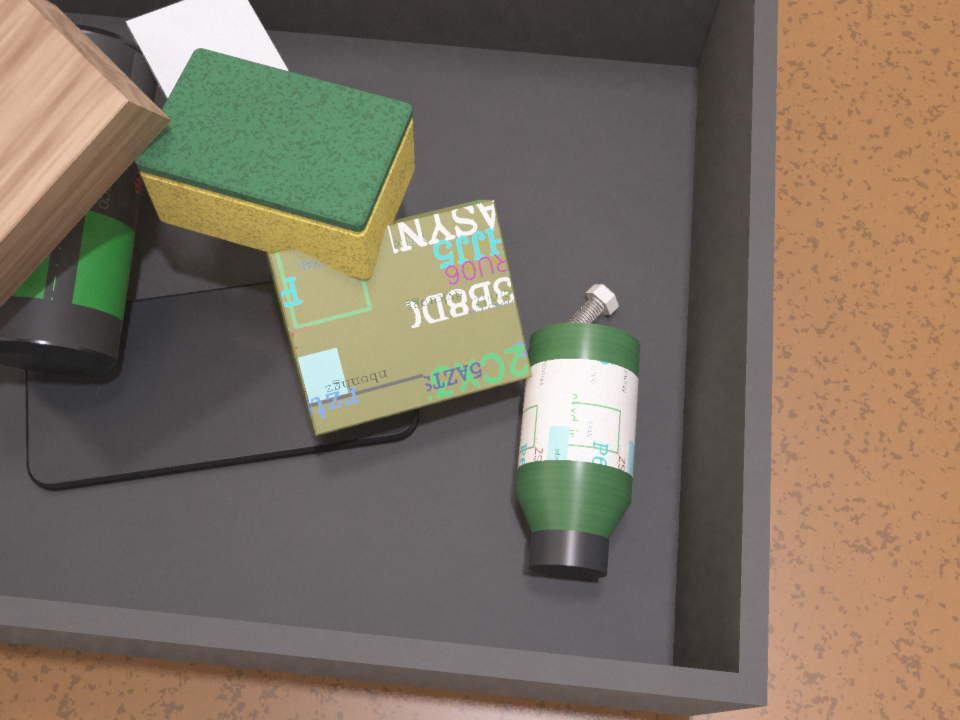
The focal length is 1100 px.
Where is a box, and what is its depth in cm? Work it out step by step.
Pixel: (404, 319)
Endpoints: (290, 344), (512, 288)
Apparent size = sqrt((512 - 290)**2 + (344 - 288)**2) = 229 px
Physical size ~ 8.7 cm
Depth = focal length * physical size / apparent size = 1100 * 8.7 / 229 = 41.8 cm
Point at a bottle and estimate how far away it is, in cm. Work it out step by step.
Pixel: (577, 445)
Endpoints: (568, 577), (585, 323)
Apparent size = sqrt((585 - 568)**2 + (577 - 323)**2) = 255 px
Physical size ~ 9.8 cm
Depth = focal length * physical size / apparent size = 1100 * 9.8 / 255 = 42.3 cm
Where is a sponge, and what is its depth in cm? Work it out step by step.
Pixel: (280, 161)
Endpoints: (164, 127), (403, 196)
Apparent size = sqrt((403 - 164)**2 + (196 - 127)**2) = 249 px
Physical size ~ 8.9 cm
Depth = focal length * physical size / apparent size = 1100 * 8.9 / 249 = 39.3 cm
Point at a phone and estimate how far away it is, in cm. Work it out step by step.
Pixel: (184, 397)
Endpoints: (201, 291), (226, 466)
Apparent size = sqrt((226 - 201)**2 + (466 - 291)**2) = 177 px
Physical size ~ 7.8 cm
Depth = focal length * physical size / apparent size = 1100 * 7.8 / 177 = 48.5 cm
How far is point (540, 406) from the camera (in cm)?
42.3
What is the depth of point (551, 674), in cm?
31.4
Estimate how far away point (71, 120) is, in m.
0.348
